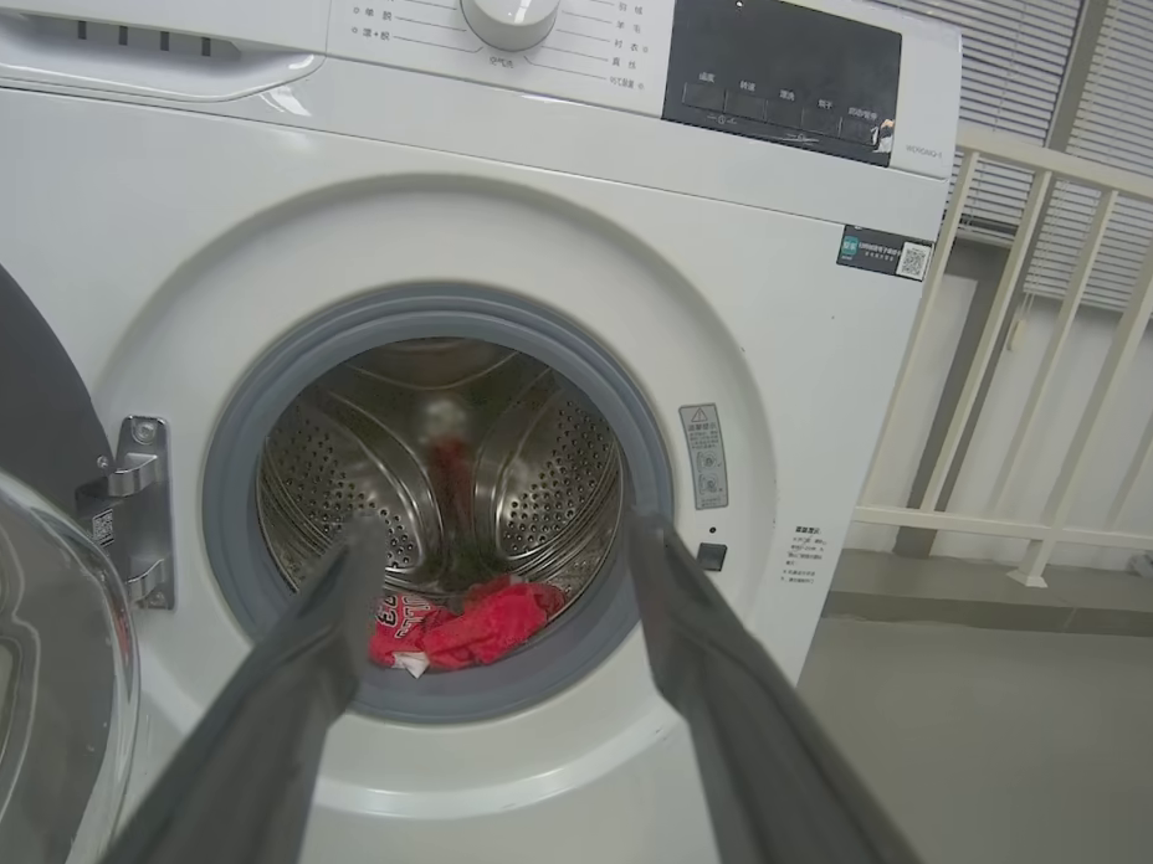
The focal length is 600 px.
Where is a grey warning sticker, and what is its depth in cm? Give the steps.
Pixel: (706, 456)
Opposite edges: (697, 404), (715, 508)
Apparent span = √((715 - 697)² + (508 - 404)²) = 106 px
Real span ≈ 8.2 cm
Depth = focal length × real span / apparent span = 600 × 8.2 / 106 = 46.4 cm
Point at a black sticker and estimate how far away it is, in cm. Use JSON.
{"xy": [876, 253], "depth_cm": 38.9}
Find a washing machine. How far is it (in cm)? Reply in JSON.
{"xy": [57, 225], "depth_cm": 33.5}
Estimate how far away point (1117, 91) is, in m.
1.177
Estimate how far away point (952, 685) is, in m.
1.219
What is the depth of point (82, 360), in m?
0.360
